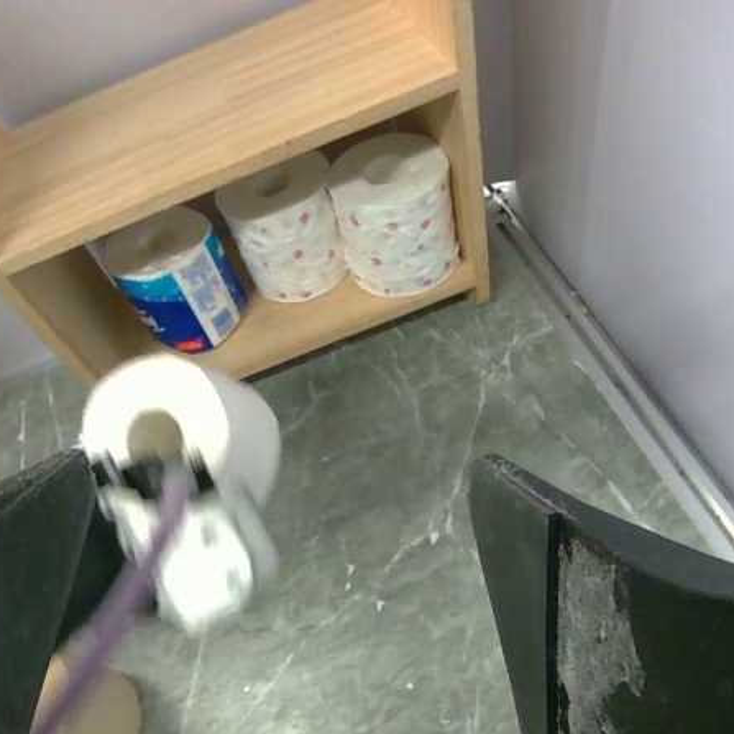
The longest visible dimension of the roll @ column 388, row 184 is fifteen centimetres.
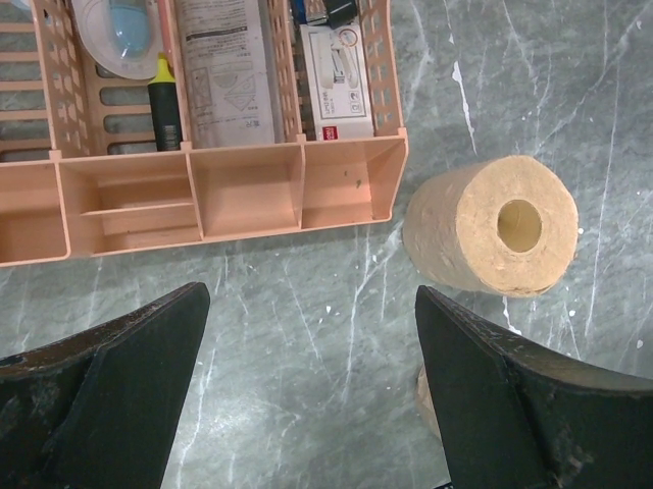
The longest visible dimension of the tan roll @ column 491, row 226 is fourteen centimetres.
